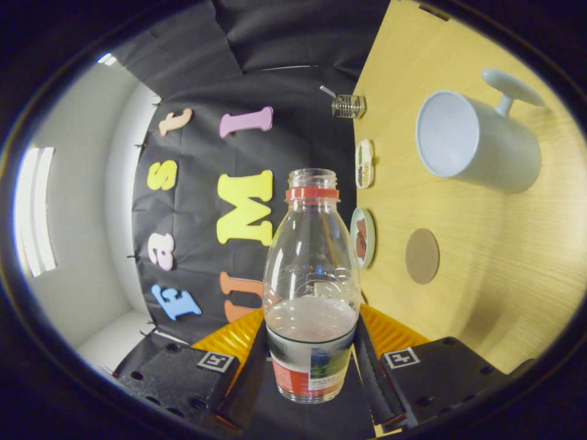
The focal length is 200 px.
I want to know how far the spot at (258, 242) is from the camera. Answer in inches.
34.9 inches
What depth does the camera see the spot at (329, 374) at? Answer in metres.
0.087 metres
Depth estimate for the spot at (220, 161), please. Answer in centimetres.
88.9 centimetres
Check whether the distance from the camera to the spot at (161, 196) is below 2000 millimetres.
yes
